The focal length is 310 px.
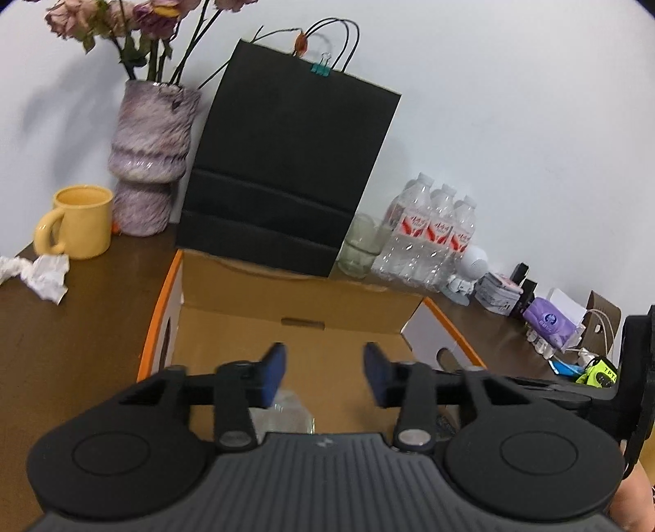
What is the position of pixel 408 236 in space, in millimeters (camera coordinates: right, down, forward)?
(160, -73, 581)

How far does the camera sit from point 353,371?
0.346 metres

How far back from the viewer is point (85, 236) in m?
0.310

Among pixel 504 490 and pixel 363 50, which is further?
pixel 363 50

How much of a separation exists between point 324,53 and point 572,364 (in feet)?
2.956

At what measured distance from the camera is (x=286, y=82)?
1.206ft

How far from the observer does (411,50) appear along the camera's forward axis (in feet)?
1.467

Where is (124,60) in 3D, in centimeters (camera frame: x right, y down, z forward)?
(-27.6, -29.3, 27.2)

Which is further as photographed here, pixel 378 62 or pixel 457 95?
pixel 457 95

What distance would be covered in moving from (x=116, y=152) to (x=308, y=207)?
12.30 inches

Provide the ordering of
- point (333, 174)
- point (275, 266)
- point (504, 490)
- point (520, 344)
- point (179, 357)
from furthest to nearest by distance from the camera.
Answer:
point (520, 344)
point (275, 266)
point (333, 174)
point (179, 357)
point (504, 490)

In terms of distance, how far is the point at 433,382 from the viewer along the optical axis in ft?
0.287

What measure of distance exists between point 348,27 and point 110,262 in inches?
21.38

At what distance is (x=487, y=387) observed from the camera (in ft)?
0.274

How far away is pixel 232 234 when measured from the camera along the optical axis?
1.468 feet

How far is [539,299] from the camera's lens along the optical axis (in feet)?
2.013

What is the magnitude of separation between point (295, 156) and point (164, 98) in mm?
210
